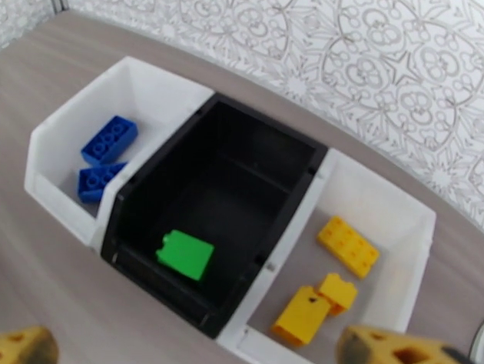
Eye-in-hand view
The yellow brick at (341, 293) is the target; the vertical direction the yellow lego at (339, 238) needs to travel in the image is down.
toward the yellow brick at (341, 293), the camera-relative depth direction for the blue brick at (119, 132): closer
To place the yellow lego at (339, 238) at the blue brick at (119, 132), the robot would have to move it horizontally to the left in the image.
As viewed by the camera, the yellow brick at (341, 293) sits, relative to the gripper fingers, on the right.
Looking at the image, the blue brick at (119, 132) is positioned relative to the yellow brick at (341, 293) in this vertical direction: up.
